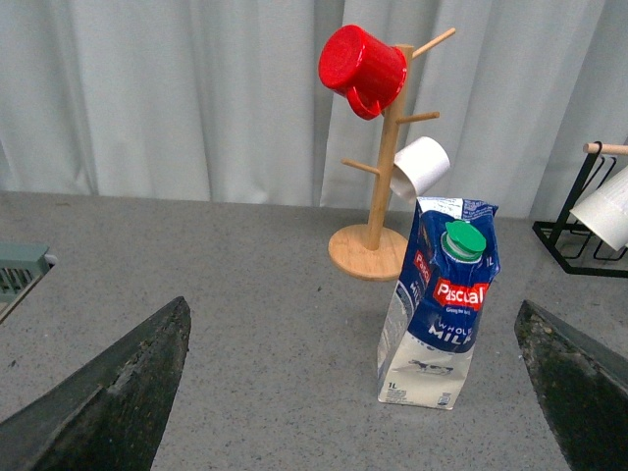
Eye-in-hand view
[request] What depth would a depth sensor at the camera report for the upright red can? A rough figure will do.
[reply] not in the image
[request] Where in the image can you see a milk carton?
[reply] (437,304)
[request] Quick one: pixel (539,223) nearer the lens than pixel (76,19)?
[reply] no
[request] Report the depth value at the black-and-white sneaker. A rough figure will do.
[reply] not found
